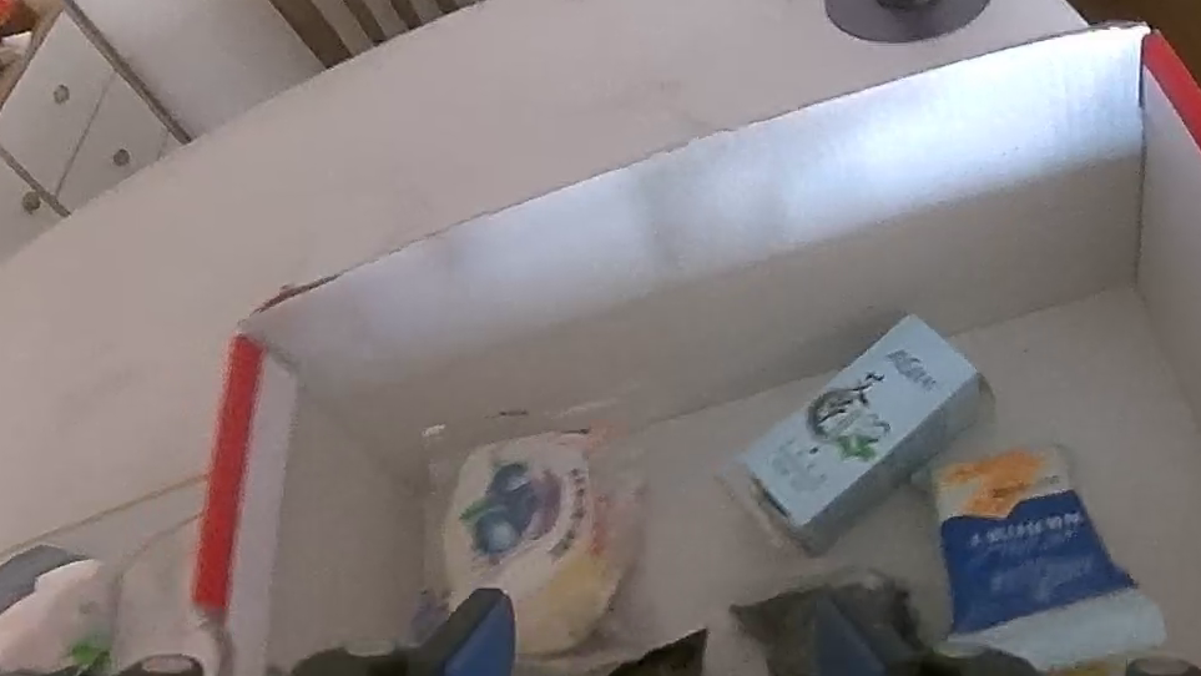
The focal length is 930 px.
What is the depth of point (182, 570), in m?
0.37
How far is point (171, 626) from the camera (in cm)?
35.9
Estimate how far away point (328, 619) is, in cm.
26.0
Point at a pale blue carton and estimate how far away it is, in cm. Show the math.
Location: (858, 447)
Edges: (770, 516), (963, 354)
Span in the image = √((963 − 770)² + (516 − 354)²) = 252 px
Actual span ≈ 7.3 cm
Distance = focal length × actual span ÷ span in the image = 930 × 7.3 ÷ 252 = 26.9 cm
